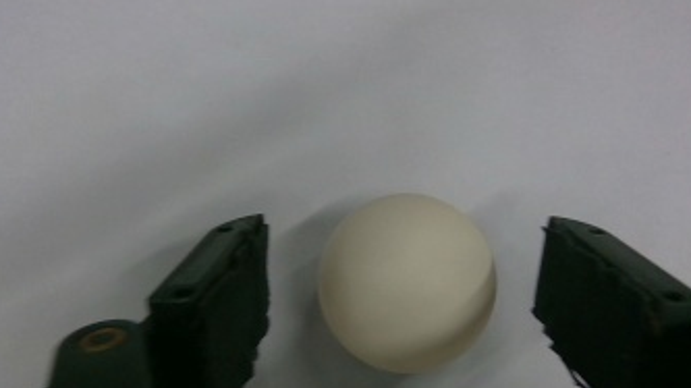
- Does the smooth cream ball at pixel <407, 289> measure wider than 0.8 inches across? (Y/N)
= Y
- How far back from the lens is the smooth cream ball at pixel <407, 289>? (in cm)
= 8.9
